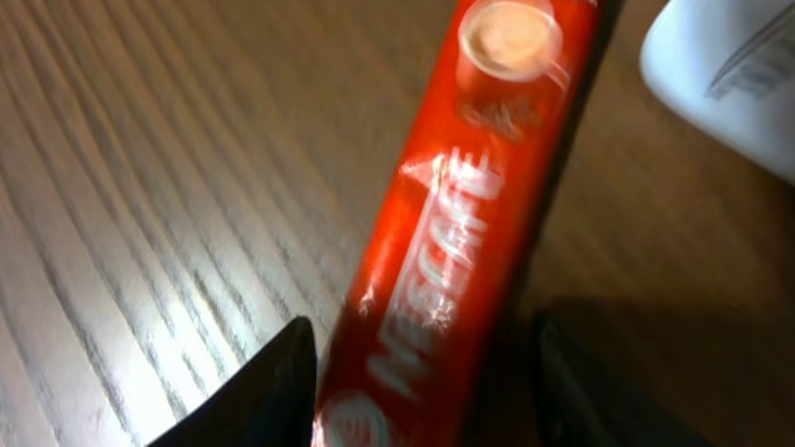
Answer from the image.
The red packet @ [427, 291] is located 18mm from the end effector's fingertips.
